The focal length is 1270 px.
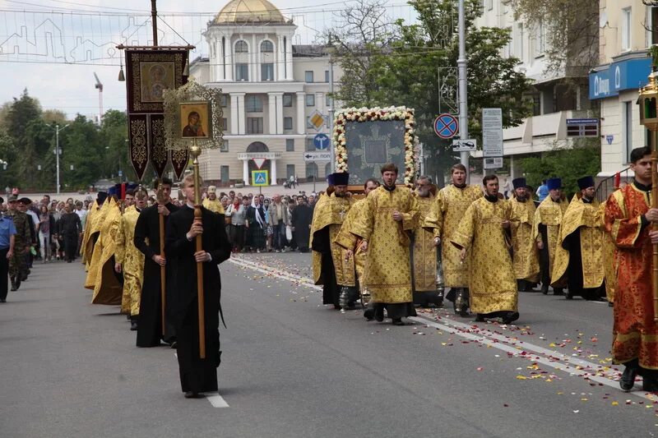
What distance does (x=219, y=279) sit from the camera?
1035 centimetres

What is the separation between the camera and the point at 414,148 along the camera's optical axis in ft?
81.3

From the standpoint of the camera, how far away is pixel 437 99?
3975 cm

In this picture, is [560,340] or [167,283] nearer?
[167,283]

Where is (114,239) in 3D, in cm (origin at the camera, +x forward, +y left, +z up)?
(1617, 272, -26)

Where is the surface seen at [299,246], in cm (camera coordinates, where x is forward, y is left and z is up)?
(3866, 89, -85)

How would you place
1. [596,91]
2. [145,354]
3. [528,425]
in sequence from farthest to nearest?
1. [596,91]
2. [145,354]
3. [528,425]

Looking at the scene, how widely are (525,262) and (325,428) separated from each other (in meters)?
12.8

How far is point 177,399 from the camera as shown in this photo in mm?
9844

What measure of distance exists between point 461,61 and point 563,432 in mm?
25314

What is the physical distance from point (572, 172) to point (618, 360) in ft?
105

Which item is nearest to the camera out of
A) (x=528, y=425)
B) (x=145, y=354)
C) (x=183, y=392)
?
(x=528, y=425)

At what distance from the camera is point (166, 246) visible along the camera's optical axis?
1022 centimetres

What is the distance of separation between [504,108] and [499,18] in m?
13.0

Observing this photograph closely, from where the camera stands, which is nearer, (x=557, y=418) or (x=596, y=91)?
(x=557, y=418)

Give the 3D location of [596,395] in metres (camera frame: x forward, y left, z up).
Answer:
(9.44, -1.98, -1.31)

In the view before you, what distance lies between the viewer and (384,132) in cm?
2462

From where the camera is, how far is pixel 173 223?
10.2m

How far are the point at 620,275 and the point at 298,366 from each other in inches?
125

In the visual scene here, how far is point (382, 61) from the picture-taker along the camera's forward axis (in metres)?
40.2

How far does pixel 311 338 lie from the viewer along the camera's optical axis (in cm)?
1374

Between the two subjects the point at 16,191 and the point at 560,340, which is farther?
the point at 16,191

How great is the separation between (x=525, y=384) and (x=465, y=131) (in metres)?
22.4
